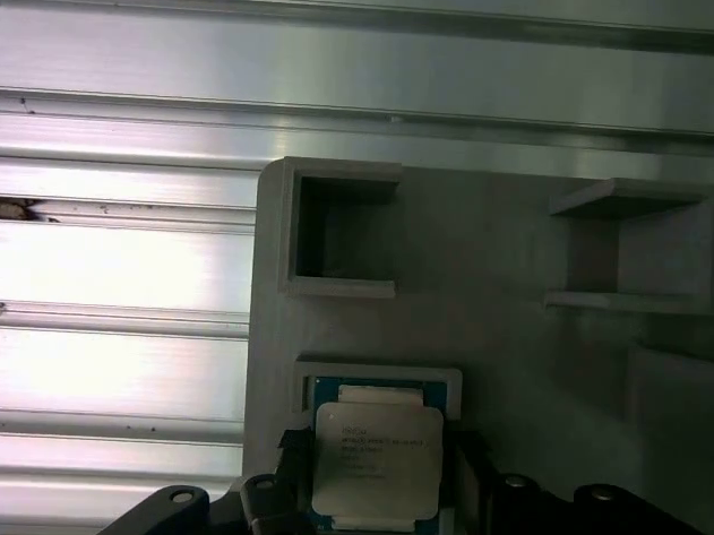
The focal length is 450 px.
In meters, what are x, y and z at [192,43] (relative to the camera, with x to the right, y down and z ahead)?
(-0.062, -0.084, 0.168)

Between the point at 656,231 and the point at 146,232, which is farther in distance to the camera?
the point at 146,232

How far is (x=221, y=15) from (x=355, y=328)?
128 mm

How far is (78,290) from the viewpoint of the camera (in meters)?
0.166

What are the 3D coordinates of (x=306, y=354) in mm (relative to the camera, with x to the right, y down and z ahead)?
(-18, 32, 162)

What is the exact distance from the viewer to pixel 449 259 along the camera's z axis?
0.164m

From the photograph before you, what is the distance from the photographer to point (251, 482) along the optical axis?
0.105 metres

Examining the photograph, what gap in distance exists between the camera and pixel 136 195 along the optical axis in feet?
0.550

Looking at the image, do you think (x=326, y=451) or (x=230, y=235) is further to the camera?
(x=230, y=235)

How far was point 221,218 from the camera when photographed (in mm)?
169

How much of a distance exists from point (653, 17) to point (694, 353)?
0.130 metres

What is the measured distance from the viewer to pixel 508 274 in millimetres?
165

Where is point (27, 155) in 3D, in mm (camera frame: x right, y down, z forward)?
(-124, -42, 167)

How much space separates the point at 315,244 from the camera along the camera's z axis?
0.501ft

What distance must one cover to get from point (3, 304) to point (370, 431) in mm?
144

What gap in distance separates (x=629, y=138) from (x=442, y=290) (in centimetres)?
9.6

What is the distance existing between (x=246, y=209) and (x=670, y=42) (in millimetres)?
177

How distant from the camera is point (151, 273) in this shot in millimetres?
167

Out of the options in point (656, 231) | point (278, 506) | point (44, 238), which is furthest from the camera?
point (44, 238)

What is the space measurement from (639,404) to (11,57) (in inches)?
10.46

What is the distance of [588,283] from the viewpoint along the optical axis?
165 millimetres

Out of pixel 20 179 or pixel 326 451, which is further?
pixel 20 179

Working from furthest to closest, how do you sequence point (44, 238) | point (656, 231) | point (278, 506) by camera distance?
point (44, 238), point (656, 231), point (278, 506)
